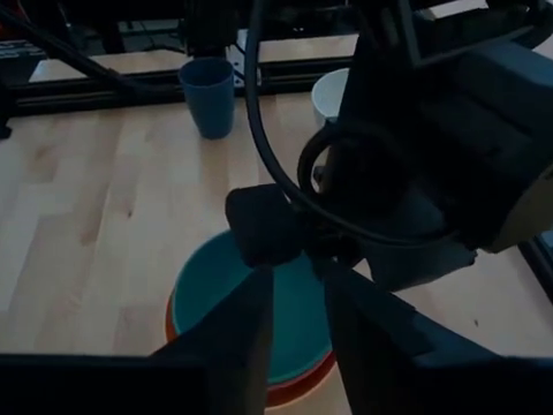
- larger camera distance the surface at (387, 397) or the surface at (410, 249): the surface at (410, 249)
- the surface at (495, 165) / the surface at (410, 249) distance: 68 mm
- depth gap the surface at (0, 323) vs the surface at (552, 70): 257 mm
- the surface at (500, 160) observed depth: 145 mm
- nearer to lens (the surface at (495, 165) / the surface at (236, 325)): the surface at (236, 325)
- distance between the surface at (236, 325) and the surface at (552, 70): 150 mm
